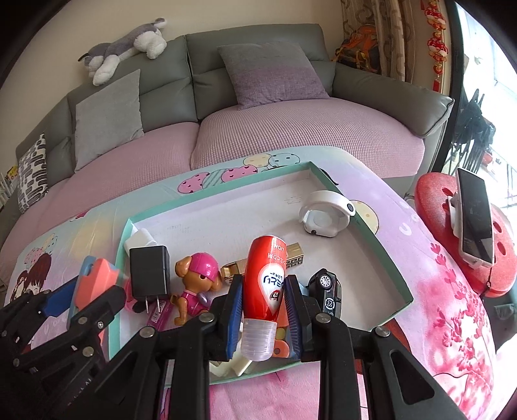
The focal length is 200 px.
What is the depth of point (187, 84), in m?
0.729
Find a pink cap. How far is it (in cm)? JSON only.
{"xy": [203, 264], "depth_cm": 17.6}
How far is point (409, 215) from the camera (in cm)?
22.8
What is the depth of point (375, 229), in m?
0.214
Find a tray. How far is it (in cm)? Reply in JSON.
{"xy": [218, 220], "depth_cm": 25.9}
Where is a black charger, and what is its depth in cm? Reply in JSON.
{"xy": [149, 266], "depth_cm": 16.8}
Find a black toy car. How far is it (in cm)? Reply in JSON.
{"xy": [323, 286], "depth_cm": 15.0}
